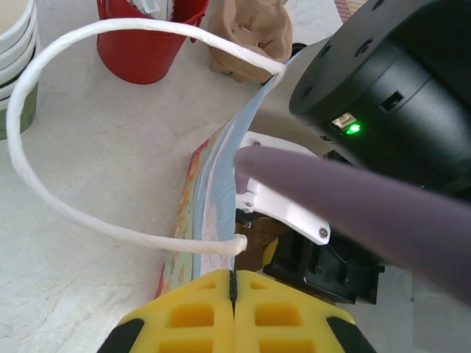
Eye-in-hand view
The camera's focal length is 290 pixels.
What's the spacing between the jaw tips and the takeout coffee @ (x=28, y=116) (meters)? Answer: 0.260 m
Please give the horizontal and the vertical move that line up the jaws with the cream cups @ (x=15, y=30). Use meters. Answer: 0.114 m to the left; 0.076 m up
Report the distance the cream cups @ (x=15, y=30) lies ahead of the fingertips along the gripper's heading. Use meters. Answer: 0.101 m
